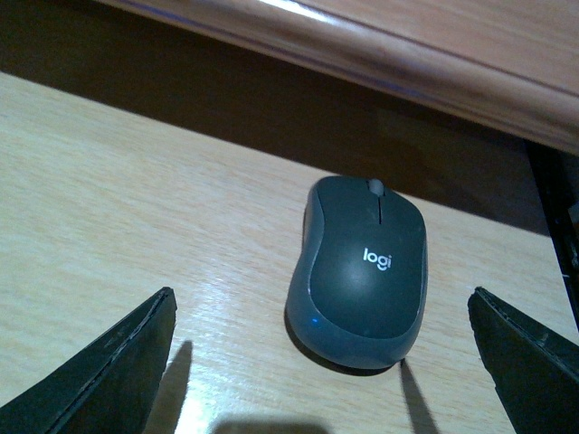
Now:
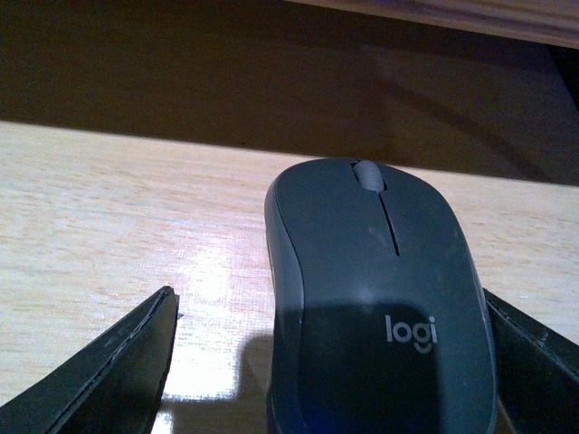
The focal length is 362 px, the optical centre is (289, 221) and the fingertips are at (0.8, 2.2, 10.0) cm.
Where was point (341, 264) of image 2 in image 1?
[347, 221]
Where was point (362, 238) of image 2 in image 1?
[362, 212]
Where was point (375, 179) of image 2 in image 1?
[379, 189]
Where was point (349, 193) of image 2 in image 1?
[361, 192]
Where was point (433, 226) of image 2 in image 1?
[406, 219]
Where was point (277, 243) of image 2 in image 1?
[311, 212]
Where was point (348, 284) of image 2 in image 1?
[349, 230]
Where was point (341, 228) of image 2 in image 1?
[352, 206]
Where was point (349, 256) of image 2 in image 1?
[353, 218]
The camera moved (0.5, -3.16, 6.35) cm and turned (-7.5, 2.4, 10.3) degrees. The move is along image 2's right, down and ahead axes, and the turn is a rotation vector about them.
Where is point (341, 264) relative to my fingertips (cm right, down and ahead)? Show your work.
Same point in image 1: (347, 221)
Lens distortion: small
Without the rotation = (347, 221) rotated by (7.5, -2.4, -10.3) degrees = (327, 165)
Parallax in y = 165 - 264 = -99 px
Pixels from centre = 165 - 221 = -56 px
Depth = (focal length * move down - pixels from centre * move ahead) / parallax = (362 * (-3.16) - (-56) * 6.35) / (-99) = (-1143.92 - (-355.6)) / (-99) = -788.32 / (-99) = 8.0 cm
Right of the camera = (x - centre x) * depth / focal length = (341 - 289) * 8.0 / 362 = 1.1 cm
Down from the camera = (y - centre y) * depth / focal length = (264 - 221) * 8.0 / 362 = 1.0 cm
From the fingertips = (right, down, depth) - fingertips = (1.1, 1.0, 8.0) - (0.8, 2.2, 10.0) = (0.3, -1.2, -2.0) cm
Is that point where the fingertips would close? no
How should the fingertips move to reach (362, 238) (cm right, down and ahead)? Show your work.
Same point in image 1: (362, 212)
Lens distortion: small
Without the rotation = (362, 212) rotated by (7.5, -2.4, -10.3) degrees = (340, 153)
Parallax in y = 153 - 238 = -85 px
Pixels from centre = 153 - 221 = -68 px
Depth = (focal length * move down - pixels from centre * move ahead) / parallax = (362 * (-3.16) - (-68) * 6.35) / (-85) = (-1143.92 - (-431.8)) / (-85) = -712.12 / (-85) = 8.4 cm
Right of the camera = (x - centre x) * depth / focal length = (362 - 289) * 8.4 / 362 = 1.7 cm
Down from the camera = (y - centre y) * depth / focal length = (238 - 221) * 8.4 / 362 = 0.4 cm
From the fingertips = (right, down, depth) - fingertips = (1.7, 0.4, 8.4) - (0.8, 2.2, 10.0) = (0.9, -1.8, -1.6) cm
Is that point where the fingertips would close? no
